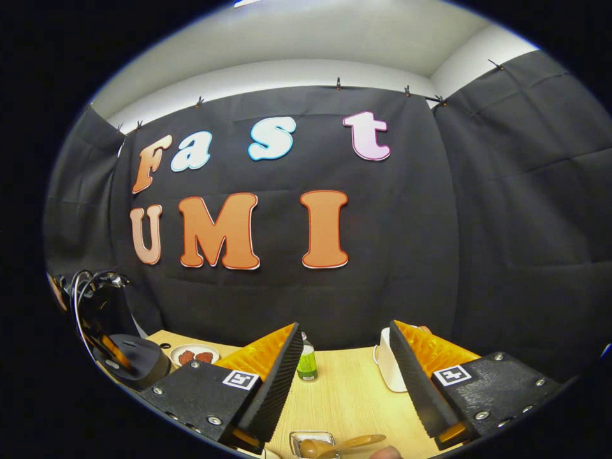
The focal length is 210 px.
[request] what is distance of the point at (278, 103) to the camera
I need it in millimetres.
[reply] 783 millimetres.
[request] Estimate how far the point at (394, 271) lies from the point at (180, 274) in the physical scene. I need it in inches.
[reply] 34.5 inches.
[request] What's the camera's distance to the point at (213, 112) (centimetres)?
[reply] 79.5 centimetres.
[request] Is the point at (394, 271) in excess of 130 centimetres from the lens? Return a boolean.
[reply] False
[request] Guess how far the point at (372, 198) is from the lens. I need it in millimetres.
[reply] 720 millimetres.
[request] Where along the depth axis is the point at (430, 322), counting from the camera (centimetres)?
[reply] 65.6 centimetres.
